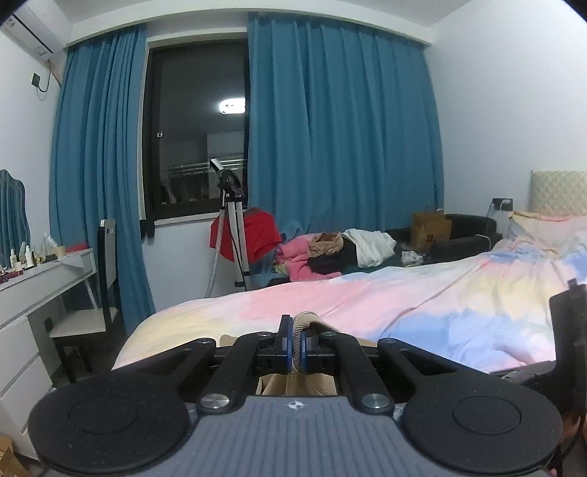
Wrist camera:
measured depth of pixel (477, 121) ... 162 centimetres.
measured depth of pixel (70, 313) ... 128 centimetres.
measured depth of the pastel bedspread at (422, 304) ... 63 centimetres.
measured depth of pixel (306, 109) ... 173 centimetres.
